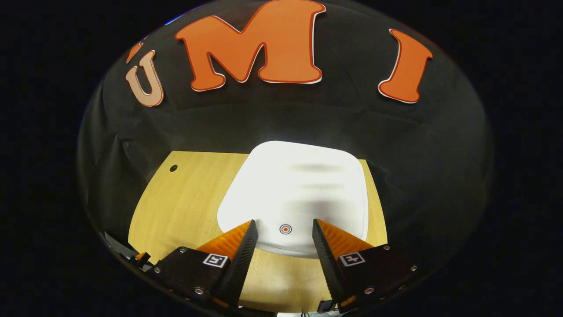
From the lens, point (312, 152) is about 9.9 in away.
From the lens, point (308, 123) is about 15.8 in away.
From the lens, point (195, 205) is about 17.4 in away.
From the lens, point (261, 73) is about 10.1 in away.
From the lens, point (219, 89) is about 11.9 in away.
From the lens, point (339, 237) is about 4.0 in away.
